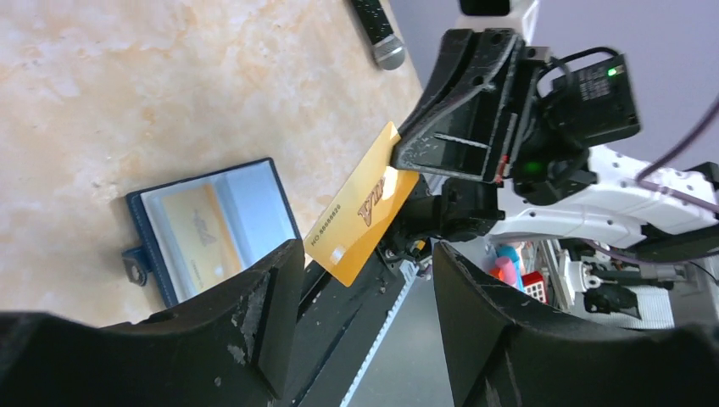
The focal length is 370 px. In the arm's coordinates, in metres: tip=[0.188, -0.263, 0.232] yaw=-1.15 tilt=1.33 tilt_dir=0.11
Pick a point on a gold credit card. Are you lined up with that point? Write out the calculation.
Gold credit card: pixel (342, 237)
Spot straight below the gripper: (146, 283)
Offset right in the image ≈ 0.029 m
Offset up in the image ≈ 0.016 m
Image right, in the arm's axes = (cos(yaw), sin(yaw)) = (cos(-1.15), sin(-1.15)) = (0.408, -0.913)
Image up, in the arm's axes = (-sin(yaw), cos(yaw)) = (0.913, 0.408)
Move = offset right × image right + offset up × image up = 0.029 × (0.408, -0.913) + 0.016 × (0.913, 0.408) = (0.026, -0.020) m
New position = tip + move = (0.188, -0.263) + (0.026, -0.020) = (0.214, -0.283) m
Length of the move = √(0.026² + (-0.020)²) = 0.033 m
Lined up (within 0.02 m)? 0.033 ≥ 0.02, so no
